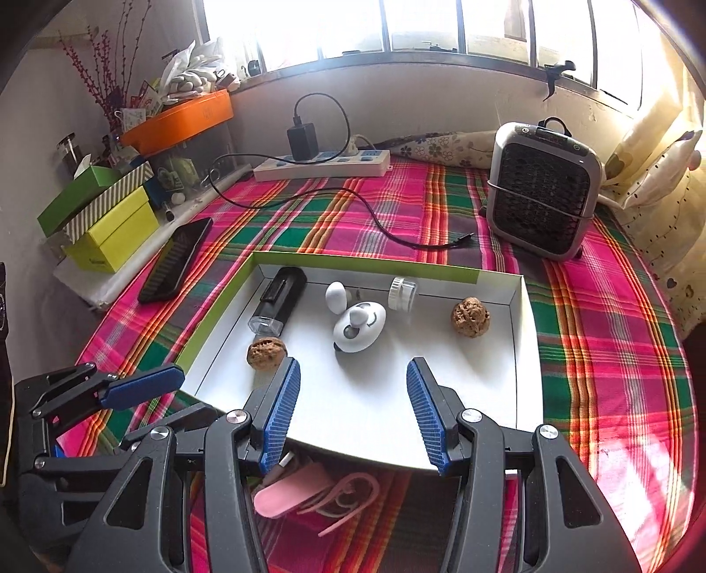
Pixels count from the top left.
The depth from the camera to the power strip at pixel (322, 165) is 0.42 meters.
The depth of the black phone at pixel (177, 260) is 0.30 meters.
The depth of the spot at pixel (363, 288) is 0.23 meters.
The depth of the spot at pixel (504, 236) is 0.26 meters.
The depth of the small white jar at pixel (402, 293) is 0.20 meters.
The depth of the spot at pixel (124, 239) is 0.36 meters.
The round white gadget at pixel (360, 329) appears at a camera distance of 0.19 meters.
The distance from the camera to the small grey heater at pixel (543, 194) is 0.20 meters.
